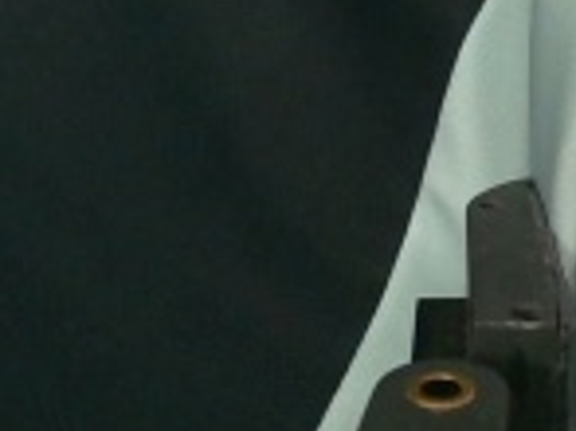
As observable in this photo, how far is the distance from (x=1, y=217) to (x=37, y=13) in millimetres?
43

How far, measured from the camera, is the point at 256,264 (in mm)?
151

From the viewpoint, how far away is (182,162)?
16.2 centimetres

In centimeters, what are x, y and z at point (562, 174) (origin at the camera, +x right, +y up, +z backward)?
(3.3, 0.5, -10.0)

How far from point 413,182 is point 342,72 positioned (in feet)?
0.09

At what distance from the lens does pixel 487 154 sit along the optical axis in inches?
5.32

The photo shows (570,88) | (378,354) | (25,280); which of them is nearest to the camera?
(570,88)

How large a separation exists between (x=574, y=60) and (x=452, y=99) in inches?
1.43

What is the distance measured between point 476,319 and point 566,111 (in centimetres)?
4.2

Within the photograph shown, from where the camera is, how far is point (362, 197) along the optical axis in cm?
14.9

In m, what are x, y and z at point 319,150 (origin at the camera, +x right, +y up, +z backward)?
(0.006, 0.012, -0.155)

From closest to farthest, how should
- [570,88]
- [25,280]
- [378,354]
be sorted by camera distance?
1. [570,88]
2. [378,354]
3. [25,280]

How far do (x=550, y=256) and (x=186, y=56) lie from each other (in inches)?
4.00

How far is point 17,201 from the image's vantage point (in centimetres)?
16.7

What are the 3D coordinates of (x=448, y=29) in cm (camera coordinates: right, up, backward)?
(3.0, 3.4, -15.4)

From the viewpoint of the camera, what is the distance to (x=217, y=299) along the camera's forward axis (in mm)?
151

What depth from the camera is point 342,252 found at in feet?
0.49

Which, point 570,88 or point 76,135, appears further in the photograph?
point 76,135

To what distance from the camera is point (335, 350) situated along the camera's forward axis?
143mm

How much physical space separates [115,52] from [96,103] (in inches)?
0.43

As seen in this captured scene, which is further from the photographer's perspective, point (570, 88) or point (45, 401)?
point (45, 401)

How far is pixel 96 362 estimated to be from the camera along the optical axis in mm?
152
